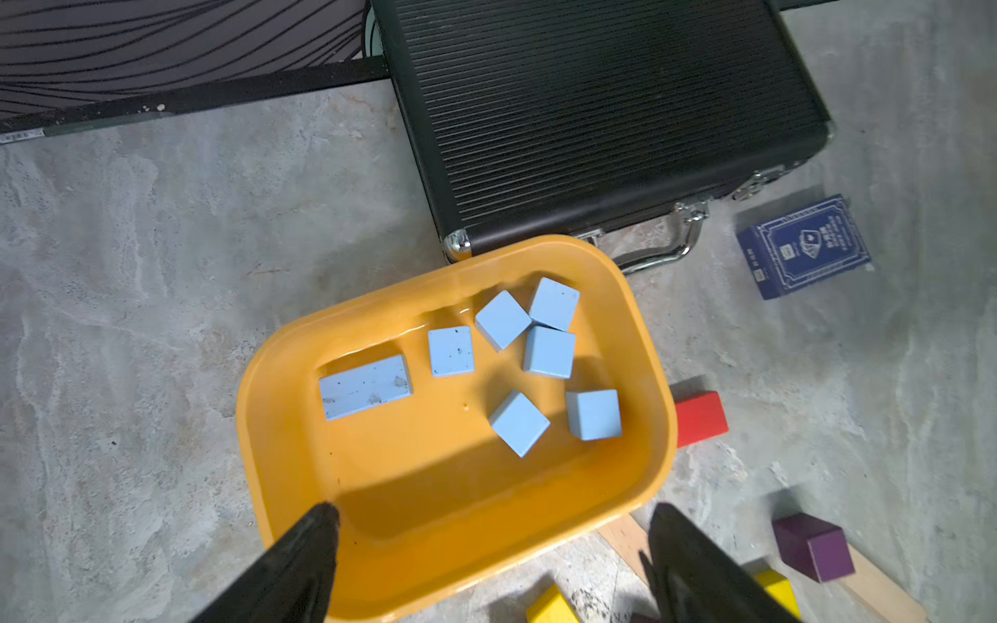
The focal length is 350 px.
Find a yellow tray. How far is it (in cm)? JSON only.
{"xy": [452, 509], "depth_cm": 25.5}
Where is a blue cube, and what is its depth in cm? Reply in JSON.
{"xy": [503, 321], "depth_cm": 24.9}
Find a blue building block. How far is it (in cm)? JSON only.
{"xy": [593, 407], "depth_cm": 24.5}
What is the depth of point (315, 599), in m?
0.082
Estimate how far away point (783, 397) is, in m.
0.291
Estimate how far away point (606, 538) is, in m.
0.252
